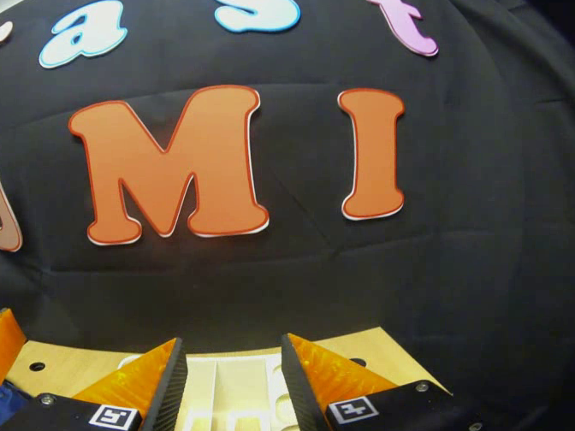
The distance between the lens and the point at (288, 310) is 23 inches.
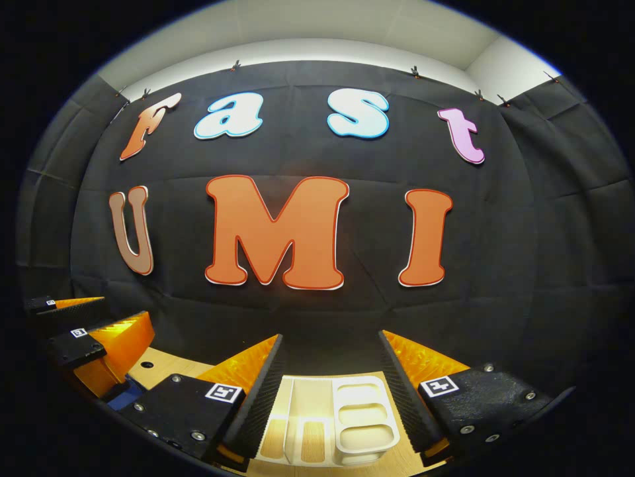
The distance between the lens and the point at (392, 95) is 23 inches.
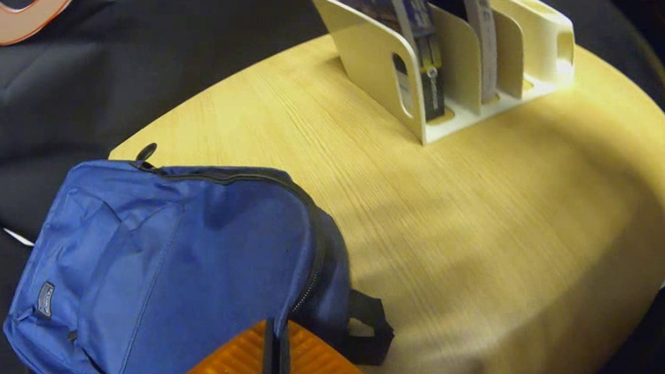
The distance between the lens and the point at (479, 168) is 11 inches.
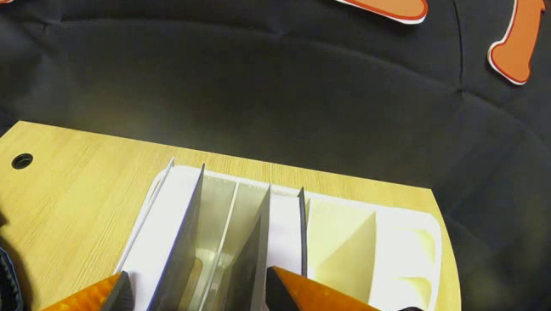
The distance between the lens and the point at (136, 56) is 14 inches.
